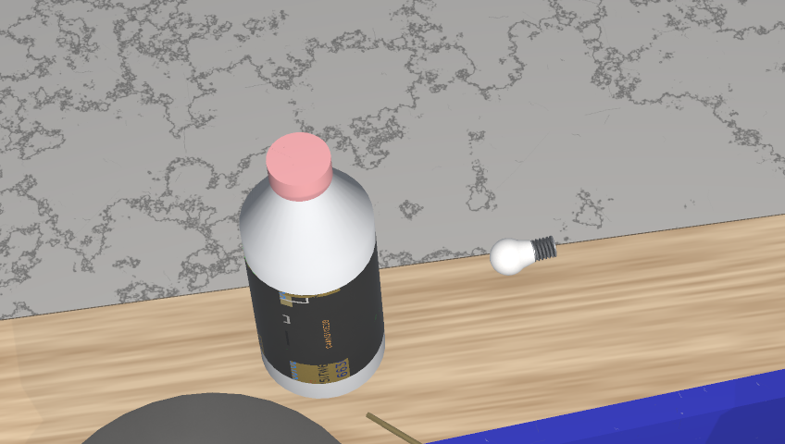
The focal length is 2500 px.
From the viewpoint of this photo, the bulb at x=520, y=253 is 1.29 meters away.
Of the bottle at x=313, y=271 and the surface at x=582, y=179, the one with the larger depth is the surface at x=582, y=179.
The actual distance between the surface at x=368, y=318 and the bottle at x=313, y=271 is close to 0.07 meters.
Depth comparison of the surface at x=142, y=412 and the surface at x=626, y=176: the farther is the surface at x=626, y=176.
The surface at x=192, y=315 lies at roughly 1.30 meters from the camera.
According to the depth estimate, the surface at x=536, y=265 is 1.31 meters from the camera.
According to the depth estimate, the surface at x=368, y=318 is 1.23 meters from the camera.
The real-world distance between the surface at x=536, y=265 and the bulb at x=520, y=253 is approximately 0.02 meters.
